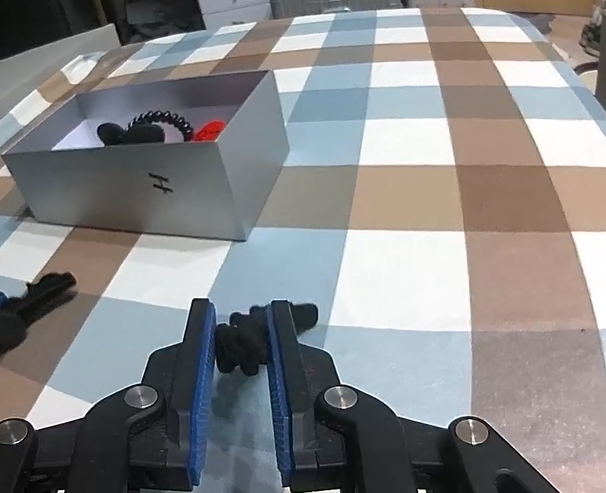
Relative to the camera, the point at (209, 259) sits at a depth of 23.2 centimetres.
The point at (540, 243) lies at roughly 20.1 centimetres from the camera.
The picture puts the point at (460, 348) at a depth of 17.0 centimetres.
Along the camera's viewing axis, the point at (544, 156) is 25.2 centimetres out.
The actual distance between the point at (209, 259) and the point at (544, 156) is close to 22.5 centimetres.
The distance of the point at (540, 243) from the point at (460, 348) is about 7.9 centimetres.
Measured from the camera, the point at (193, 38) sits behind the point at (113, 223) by 34.5 centimetres.
